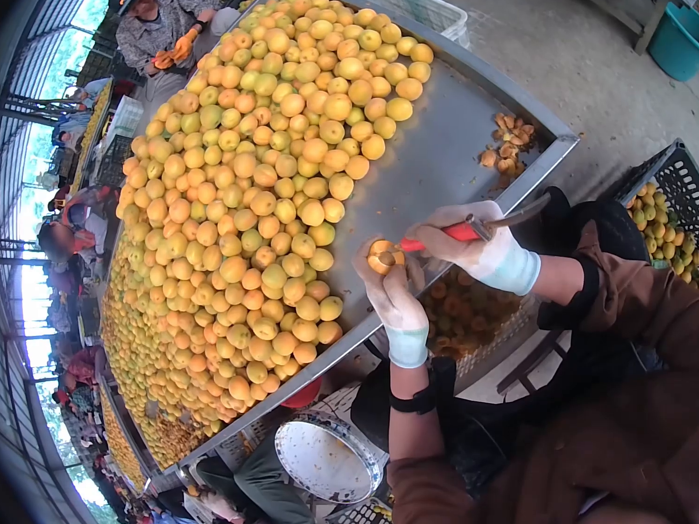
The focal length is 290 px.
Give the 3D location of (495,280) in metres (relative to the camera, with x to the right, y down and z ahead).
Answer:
(0.144, 0.020, 0.257)

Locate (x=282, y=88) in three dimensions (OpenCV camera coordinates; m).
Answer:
(-0.143, -0.334, 0.477)

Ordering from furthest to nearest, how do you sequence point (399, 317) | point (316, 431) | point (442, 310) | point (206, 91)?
point (316, 431), point (442, 310), point (206, 91), point (399, 317)

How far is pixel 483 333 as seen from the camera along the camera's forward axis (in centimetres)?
63.9

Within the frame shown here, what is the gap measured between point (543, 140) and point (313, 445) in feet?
3.280

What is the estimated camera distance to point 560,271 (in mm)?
240

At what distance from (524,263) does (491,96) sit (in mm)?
313

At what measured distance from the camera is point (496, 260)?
248 mm

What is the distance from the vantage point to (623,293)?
203 millimetres

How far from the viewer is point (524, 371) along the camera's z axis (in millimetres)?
657

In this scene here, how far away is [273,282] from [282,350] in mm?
121

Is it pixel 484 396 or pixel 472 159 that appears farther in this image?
pixel 484 396

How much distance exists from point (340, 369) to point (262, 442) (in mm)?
399

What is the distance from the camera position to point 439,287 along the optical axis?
0.726 m

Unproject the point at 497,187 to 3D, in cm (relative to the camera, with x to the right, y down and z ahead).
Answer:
(22.3, -11.3, 38.5)

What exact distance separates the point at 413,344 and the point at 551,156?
1.033 ft

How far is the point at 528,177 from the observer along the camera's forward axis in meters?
0.320

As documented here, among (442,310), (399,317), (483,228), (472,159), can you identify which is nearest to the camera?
(483,228)

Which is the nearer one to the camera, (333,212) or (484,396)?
(333,212)

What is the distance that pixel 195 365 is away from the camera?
598 mm

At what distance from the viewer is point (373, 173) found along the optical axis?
49.6cm

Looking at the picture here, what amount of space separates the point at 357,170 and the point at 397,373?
330mm
